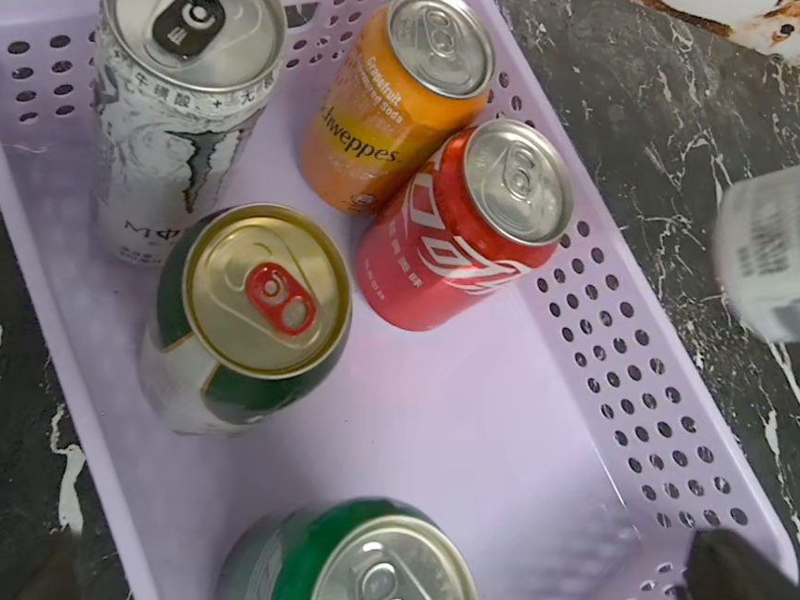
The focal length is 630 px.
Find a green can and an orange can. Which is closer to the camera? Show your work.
Green can: pixel (250, 325), depth ≈ 19.4 cm
Orange can: pixel (411, 85), depth ≈ 26.3 cm
Compare the depths: 19.4 < 26.3
Answer: green can
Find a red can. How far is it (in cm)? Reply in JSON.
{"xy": [474, 225], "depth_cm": 25.2}
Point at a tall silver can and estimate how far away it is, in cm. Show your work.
Position in the image: (194, 10)
Opposite edges: (95, 93), (263, 108)
Apparent size = sqrt((263 - 95)^2 + (108 - 93)^2) = 169 px
Actual size ≈ 5.2 cm
Depth = focal length * actual size / apparent size = 630 * 5.2 / 169 = 19.4 cm
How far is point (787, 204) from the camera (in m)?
0.228
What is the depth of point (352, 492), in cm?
29.7
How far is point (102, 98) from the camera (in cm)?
20.0
